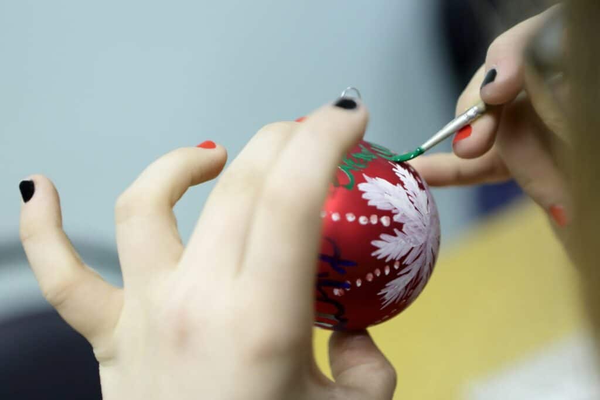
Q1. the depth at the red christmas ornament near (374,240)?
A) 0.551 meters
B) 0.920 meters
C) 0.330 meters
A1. C

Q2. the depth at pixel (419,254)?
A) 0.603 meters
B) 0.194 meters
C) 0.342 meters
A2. C

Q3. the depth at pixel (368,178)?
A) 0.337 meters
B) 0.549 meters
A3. A

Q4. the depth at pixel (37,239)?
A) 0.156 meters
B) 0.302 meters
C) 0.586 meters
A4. B

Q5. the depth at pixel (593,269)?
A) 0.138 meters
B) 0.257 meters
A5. B

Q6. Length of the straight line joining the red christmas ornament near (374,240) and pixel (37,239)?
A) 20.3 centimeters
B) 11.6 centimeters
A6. B

